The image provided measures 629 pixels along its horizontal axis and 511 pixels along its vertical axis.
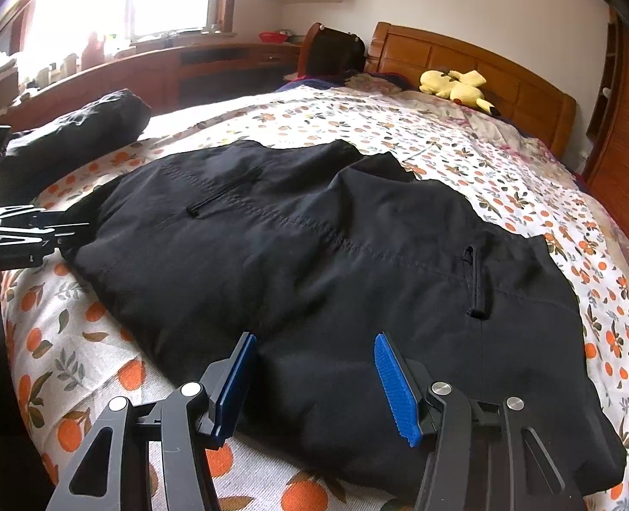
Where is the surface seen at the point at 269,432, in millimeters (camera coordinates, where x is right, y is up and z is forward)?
(-21, -82, 101)

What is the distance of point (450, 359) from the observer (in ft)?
0.39

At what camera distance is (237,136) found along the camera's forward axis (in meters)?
0.44

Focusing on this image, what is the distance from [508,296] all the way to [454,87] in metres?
1.60

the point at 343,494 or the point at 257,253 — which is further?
the point at 257,253

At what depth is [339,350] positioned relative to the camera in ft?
0.41

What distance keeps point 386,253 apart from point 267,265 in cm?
8.1

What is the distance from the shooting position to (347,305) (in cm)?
14.6

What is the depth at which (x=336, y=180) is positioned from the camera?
0.797 feet

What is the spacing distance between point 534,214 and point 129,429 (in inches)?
22.75

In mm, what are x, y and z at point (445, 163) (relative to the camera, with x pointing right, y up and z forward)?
(268, 194, 473)

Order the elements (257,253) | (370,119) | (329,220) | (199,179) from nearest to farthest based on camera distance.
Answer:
(257,253) → (329,220) → (199,179) → (370,119)

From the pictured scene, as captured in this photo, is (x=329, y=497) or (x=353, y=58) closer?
(x=329, y=497)

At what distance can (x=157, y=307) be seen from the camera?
0.421 feet

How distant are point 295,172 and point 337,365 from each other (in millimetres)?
196

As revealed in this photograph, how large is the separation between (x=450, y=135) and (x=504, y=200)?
1.448 ft

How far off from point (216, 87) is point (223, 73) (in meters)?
0.10

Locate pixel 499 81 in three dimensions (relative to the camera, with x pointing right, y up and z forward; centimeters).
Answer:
(116.4, 114.3, 108.9)

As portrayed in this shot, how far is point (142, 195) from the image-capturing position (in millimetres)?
196

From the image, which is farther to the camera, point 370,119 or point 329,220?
point 370,119

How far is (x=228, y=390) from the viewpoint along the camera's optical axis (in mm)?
75

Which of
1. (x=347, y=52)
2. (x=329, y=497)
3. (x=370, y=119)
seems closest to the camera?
(x=329, y=497)

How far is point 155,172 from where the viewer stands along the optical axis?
22.2 centimetres
